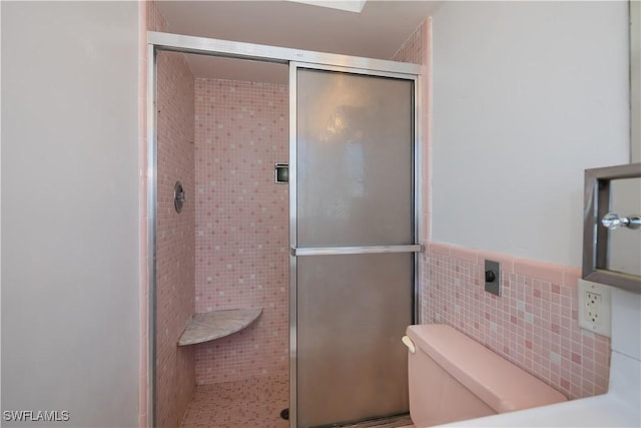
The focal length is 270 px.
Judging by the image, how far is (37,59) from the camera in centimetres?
58

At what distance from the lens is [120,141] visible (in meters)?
0.96

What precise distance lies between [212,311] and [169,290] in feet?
2.33

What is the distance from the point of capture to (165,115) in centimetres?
140

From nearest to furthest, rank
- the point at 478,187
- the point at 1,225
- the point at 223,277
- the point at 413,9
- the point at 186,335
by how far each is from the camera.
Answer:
the point at 1,225
the point at 478,187
the point at 413,9
the point at 186,335
the point at 223,277

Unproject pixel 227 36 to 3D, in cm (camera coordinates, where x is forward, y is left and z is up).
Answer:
(152, 52, 100)

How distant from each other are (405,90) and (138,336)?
1.69 meters

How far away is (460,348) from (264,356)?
5.57ft

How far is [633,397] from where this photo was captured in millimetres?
518

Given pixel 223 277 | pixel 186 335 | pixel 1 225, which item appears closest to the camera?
pixel 1 225

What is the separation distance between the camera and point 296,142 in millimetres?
1277

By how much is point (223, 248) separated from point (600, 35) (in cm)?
216

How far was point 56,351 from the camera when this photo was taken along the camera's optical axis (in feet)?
2.07

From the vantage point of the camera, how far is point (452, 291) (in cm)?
115

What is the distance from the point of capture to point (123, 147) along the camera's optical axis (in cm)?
99

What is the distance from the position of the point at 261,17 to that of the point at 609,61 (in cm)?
136

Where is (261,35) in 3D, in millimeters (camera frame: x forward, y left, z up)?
(1502, 327, 996)

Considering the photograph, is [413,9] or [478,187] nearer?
[478,187]

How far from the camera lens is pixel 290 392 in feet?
4.26

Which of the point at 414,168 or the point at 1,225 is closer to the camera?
the point at 1,225

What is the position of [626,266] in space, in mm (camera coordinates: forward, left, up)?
(495, -564, -96)

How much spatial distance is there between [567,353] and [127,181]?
58.9 inches

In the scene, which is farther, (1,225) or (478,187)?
(478,187)
